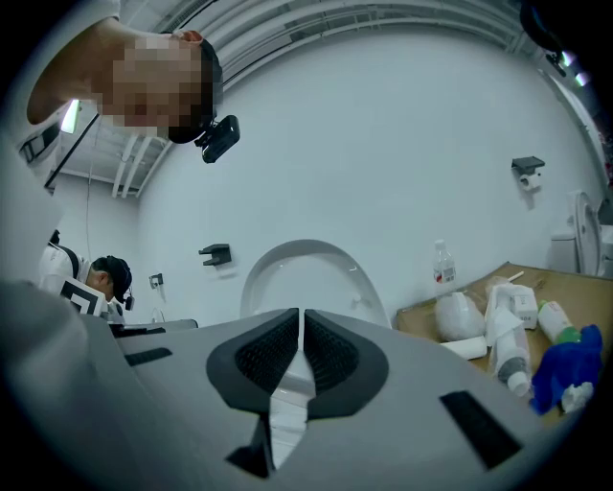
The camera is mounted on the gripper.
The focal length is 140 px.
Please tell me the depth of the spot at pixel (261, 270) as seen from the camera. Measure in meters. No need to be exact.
Somewhere near 0.38 m.

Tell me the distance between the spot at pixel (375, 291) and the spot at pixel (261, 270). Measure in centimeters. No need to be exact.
It comes to 28 cm.

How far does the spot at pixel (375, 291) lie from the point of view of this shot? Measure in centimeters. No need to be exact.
It's roughly 26 cm from the lens.

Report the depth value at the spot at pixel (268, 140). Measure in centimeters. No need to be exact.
Looks like 69 cm.

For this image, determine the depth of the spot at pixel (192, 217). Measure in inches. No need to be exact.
It's about 35 in away.

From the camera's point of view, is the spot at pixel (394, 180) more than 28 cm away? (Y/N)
Y.

